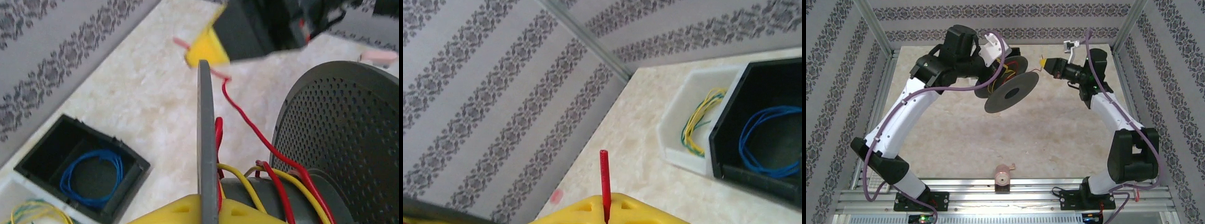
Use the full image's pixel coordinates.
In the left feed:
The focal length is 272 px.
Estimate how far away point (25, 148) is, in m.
0.547
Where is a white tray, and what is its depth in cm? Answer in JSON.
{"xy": [7, 188], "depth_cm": 42.5}
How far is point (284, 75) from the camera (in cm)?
59.3
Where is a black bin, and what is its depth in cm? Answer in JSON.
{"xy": [35, 156], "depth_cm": 45.6}
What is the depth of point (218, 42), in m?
0.228
